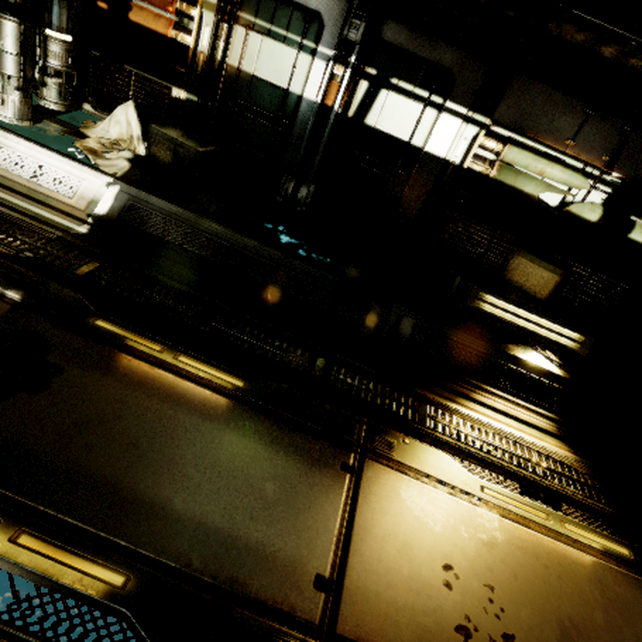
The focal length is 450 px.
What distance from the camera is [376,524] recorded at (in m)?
3.29

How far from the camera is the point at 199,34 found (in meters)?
5.96

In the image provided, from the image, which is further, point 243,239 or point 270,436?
point 243,239

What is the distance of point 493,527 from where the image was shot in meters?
3.65

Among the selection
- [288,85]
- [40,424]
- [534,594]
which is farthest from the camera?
[288,85]

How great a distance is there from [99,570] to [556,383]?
483 centimetres

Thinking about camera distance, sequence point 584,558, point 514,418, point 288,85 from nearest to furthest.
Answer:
1. point 584,558
2. point 514,418
3. point 288,85

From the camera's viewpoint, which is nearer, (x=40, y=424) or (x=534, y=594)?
(x=40, y=424)

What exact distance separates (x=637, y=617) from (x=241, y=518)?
3083mm

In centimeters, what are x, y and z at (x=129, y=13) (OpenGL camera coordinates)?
(-261, 420, -609)

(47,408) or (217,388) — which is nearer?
(47,408)

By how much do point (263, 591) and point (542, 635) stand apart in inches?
75.9

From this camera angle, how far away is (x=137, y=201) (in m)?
5.23

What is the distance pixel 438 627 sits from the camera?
2.85 m

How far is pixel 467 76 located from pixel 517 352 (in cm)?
346

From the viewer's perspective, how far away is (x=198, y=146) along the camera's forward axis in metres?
5.71

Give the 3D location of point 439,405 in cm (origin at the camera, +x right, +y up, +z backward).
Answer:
(122, -86, -464)

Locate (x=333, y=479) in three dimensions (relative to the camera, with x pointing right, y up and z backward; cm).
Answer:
(10, -120, -348)

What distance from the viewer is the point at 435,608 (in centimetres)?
294

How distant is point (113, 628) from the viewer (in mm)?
4232

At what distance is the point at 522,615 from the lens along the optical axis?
3110 mm

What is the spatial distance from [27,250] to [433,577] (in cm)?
454

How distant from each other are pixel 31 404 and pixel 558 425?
5101mm
